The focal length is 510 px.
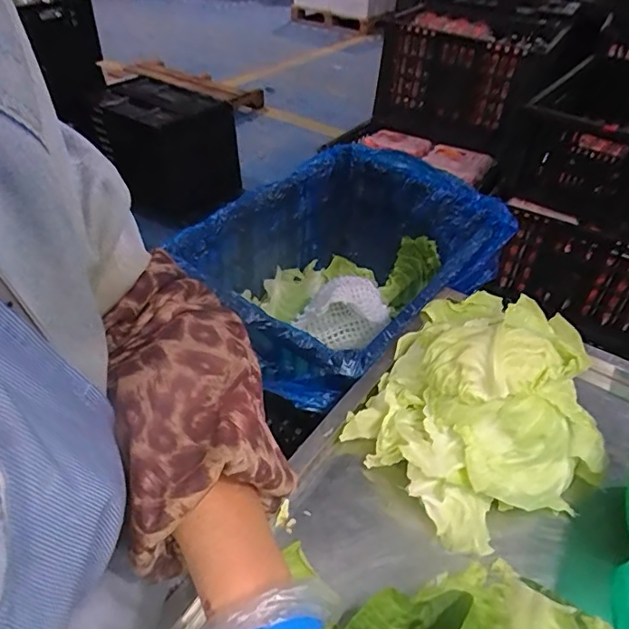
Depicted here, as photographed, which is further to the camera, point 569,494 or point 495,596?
point 569,494

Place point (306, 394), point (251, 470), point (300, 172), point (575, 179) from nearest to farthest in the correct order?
point (251, 470) → point (306, 394) → point (300, 172) → point (575, 179)

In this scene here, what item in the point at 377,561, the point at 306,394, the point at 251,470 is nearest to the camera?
the point at 251,470

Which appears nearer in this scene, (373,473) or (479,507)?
(479,507)

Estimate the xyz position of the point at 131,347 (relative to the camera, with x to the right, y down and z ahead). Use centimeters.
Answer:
(-11.2, 2.0, 31.5)

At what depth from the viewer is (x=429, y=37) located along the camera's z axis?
1.391 m

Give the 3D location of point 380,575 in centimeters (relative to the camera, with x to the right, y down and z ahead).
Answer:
(5.6, 22.2, 43.3)

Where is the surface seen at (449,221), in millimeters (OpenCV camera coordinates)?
(236, -162, 890)

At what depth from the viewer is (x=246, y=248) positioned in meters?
0.833

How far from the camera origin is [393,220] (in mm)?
971

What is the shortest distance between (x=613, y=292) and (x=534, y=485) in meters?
0.979

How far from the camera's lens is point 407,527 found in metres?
0.471

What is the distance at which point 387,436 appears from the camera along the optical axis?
1.637 ft

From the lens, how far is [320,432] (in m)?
0.513

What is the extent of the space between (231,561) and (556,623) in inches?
9.09

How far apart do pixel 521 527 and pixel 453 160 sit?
4.151ft

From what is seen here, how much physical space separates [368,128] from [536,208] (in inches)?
23.58

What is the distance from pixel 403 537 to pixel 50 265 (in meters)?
0.377

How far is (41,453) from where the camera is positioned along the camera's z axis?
0.192 metres

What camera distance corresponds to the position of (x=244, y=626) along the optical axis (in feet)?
0.741

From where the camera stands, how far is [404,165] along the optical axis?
35.81 inches

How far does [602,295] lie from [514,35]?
84.4 centimetres
